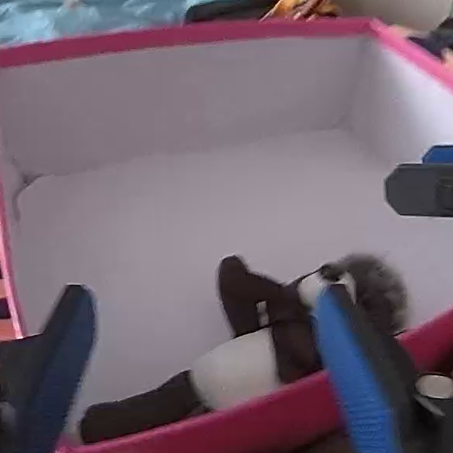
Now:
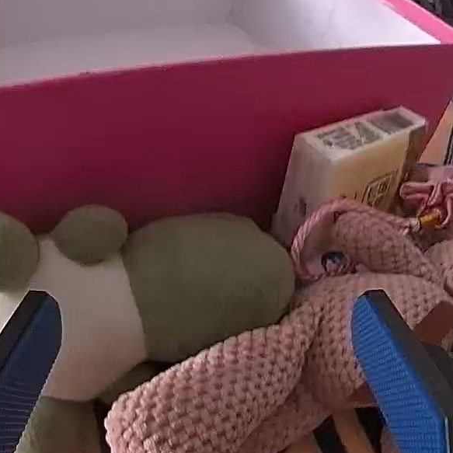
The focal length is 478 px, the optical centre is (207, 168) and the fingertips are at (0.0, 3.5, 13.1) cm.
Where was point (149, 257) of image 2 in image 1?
out of view
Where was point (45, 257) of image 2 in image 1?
out of view
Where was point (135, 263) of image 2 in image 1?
out of view
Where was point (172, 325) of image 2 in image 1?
out of view
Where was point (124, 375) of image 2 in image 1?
out of view
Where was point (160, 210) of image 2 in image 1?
[323, 429]
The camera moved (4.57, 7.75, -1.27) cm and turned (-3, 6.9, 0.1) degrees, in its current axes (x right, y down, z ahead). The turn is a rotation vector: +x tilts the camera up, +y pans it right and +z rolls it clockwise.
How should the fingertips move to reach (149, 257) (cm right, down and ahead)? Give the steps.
Same point in image 1: out of view, so can't triangulate
Depth by eye ≈ 15.4 cm
Right of the camera = (x − centre x) × depth ÷ focal length = (149 − 207) × 15.4 ÷ 478 = -1.9 cm
Down from the camera = (y − centre y) × depth ÷ focal length = (257 − 168) × 15.4 ÷ 478 = 2.9 cm
From the fingertips = (right, down, depth) − fingertips = (-1.9, 2.9, 15.4) − (0.0, 3.5, 13.1) = (-1.9, -0.6, 2.3) cm
If I closed now, would that point be between the fingertips? no
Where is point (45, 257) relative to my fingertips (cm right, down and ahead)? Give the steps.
Same point in image 1: out of view, so can't triangulate
Depth by eye ≈ 14.2 cm
Right of the camera ≈ -5.1 cm
Down from the camera ≈ 2.8 cm
From the fingertips = (right, down, depth) − fingertips = (-5.1, 2.8, 14.2) − (0.0, 3.5, 13.1) = (-5.1, -0.7, 1.1) cm
If I closed now, would that point be between the fingertips? no
